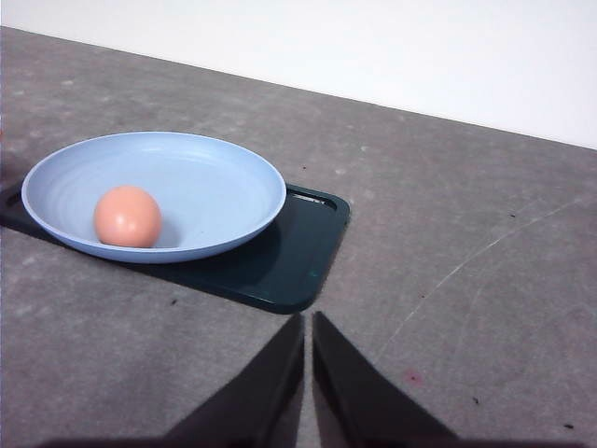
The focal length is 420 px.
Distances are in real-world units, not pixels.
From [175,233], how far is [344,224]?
14.5 cm

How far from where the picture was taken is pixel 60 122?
48.6 centimetres

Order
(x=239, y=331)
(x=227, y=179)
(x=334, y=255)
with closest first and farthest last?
1. (x=239, y=331)
2. (x=334, y=255)
3. (x=227, y=179)

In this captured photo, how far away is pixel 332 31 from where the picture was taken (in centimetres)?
67.5

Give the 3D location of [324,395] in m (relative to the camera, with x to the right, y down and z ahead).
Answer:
(0.004, 0.037, 0.091)

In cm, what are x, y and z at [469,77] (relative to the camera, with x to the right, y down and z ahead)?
(25.4, -22.6, 66.0)

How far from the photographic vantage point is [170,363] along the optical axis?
24.1cm

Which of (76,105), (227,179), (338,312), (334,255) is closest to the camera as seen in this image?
(338,312)

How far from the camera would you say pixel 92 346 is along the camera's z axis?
9.60 inches

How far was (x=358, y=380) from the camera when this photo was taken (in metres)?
0.08

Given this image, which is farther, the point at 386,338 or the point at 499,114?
the point at 499,114

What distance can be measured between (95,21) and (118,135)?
49.7 cm

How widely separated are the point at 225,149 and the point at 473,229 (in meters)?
0.26

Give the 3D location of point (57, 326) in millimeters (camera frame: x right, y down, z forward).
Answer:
(-148, 61, 252)

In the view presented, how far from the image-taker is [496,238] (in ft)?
1.32

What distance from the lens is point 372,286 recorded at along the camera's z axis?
1.058ft

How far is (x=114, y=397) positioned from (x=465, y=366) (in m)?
0.21

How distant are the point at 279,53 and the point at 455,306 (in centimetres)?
55.0

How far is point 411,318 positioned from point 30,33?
2.881 feet

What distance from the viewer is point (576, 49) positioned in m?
0.61

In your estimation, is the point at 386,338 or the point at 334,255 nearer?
the point at 386,338

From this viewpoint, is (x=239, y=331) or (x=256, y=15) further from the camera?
(x=256, y=15)

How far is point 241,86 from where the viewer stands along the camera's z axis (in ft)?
2.28
